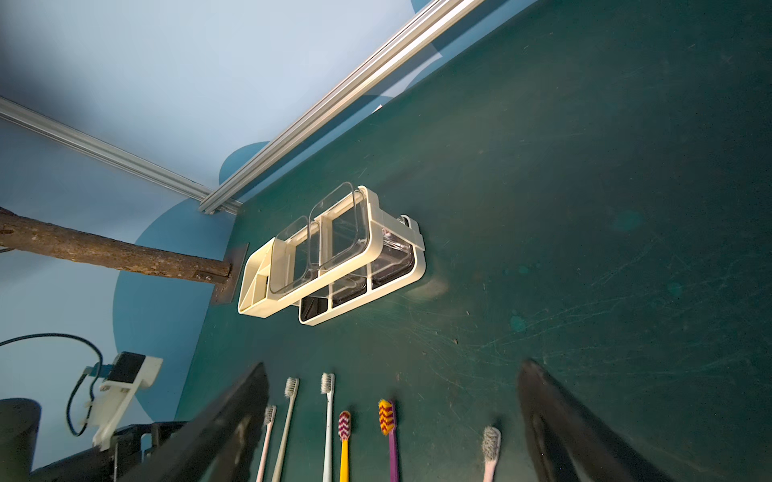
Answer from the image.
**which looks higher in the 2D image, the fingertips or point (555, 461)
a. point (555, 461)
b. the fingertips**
b

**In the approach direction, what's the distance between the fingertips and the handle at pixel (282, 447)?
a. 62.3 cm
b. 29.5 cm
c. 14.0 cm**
c

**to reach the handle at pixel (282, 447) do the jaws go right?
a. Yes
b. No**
b

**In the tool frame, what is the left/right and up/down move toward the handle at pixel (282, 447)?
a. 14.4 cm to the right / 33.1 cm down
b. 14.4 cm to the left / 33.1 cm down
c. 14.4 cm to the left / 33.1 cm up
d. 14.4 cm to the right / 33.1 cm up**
b

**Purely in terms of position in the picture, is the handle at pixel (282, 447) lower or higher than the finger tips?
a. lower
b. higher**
a

